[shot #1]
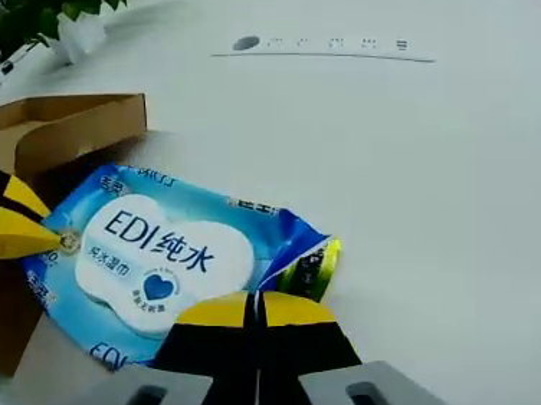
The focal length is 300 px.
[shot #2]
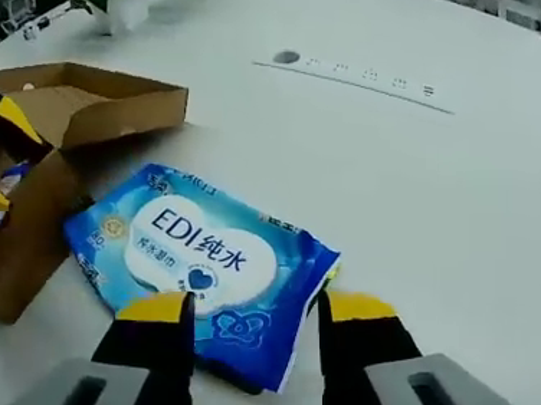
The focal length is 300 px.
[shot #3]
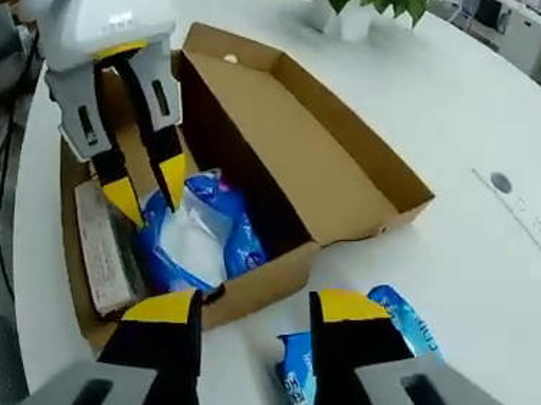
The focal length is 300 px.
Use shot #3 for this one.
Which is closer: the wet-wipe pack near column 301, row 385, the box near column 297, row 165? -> wet-wipe pack
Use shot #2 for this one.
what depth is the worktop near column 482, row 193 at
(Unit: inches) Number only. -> 9.7
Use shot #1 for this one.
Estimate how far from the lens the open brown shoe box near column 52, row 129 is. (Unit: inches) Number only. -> 6.9
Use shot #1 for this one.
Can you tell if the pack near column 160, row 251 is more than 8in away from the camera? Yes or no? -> no
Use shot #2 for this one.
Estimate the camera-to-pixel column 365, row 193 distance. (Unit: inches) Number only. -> 10.2
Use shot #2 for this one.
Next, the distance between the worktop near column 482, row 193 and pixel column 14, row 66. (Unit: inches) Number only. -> 43.4
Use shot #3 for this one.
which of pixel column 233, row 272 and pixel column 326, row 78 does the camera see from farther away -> pixel column 326, row 78
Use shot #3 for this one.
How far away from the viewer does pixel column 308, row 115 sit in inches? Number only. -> 14.3
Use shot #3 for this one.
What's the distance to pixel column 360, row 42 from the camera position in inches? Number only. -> 22.3
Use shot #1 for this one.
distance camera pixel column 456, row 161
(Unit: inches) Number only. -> 8.2
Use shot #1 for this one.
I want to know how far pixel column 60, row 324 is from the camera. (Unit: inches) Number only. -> 5.0
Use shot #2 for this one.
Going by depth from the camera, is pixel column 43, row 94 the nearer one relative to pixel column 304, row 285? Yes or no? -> no
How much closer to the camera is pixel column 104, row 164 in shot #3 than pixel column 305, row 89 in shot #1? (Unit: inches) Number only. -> 4.4
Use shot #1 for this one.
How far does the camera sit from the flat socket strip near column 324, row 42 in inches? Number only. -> 13.5
